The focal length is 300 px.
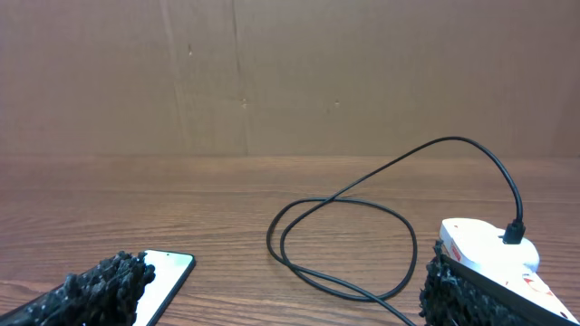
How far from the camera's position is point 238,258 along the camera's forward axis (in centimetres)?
36.3

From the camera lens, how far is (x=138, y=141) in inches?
27.02

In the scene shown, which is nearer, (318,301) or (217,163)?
(318,301)

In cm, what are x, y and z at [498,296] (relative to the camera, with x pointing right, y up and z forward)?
(4.8, -3.0, 6.6)

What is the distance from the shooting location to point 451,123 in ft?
1.88

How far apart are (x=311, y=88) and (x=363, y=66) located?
0.11 metres

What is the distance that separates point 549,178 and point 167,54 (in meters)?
0.74

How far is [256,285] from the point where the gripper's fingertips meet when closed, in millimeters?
253

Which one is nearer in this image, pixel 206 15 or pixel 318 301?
pixel 318 301

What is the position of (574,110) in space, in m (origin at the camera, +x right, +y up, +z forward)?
(0.523, 0.093, 0.532)

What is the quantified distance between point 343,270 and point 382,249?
2.44 inches

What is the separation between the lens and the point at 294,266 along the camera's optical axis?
13.18 inches

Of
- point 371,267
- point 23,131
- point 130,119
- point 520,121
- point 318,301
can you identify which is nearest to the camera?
point 318,301

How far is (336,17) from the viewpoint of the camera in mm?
526

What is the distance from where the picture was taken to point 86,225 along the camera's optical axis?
447 millimetres

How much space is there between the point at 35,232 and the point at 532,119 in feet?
2.84

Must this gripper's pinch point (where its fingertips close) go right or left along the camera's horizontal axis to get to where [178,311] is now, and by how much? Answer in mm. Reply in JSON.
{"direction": "left", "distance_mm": 111}

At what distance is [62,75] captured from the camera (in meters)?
0.65

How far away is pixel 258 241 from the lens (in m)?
0.39

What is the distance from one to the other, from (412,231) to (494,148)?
1.090 feet

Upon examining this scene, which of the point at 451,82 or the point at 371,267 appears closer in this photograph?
the point at 371,267

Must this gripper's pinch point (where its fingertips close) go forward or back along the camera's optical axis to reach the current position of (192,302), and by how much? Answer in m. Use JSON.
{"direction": "forward", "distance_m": 0.214}

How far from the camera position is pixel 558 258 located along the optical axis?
333 millimetres

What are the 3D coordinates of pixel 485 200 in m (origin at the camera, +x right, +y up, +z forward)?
(0.301, -0.059, 0.444)

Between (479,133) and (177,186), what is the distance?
1.935 feet

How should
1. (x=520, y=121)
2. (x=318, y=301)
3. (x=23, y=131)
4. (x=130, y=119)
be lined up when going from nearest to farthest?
(x=318, y=301) < (x=520, y=121) < (x=130, y=119) < (x=23, y=131)

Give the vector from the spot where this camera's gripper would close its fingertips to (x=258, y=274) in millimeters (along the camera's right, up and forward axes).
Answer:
(-33, -95, 244)
